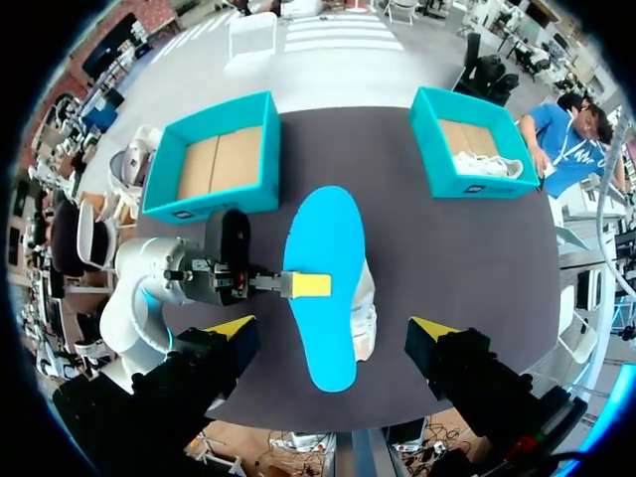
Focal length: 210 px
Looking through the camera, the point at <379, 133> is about 547 mm away.
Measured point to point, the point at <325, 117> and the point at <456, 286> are 616 mm apart.
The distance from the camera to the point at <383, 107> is 564 mm.
